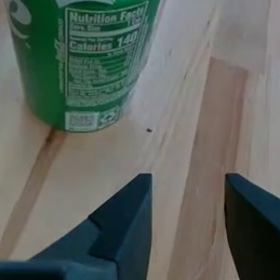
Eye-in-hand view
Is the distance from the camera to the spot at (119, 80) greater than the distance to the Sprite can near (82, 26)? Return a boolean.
True
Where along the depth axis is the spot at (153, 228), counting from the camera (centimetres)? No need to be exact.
Roughly 20 cm.
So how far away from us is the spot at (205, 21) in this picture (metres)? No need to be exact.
Roughly 0.27 m.
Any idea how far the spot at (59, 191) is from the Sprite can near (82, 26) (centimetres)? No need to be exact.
Roughly 10 cm.
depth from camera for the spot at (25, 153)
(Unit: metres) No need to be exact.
Roughly 0.20 m.
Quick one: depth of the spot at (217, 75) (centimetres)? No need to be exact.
Roughly 25 cm.
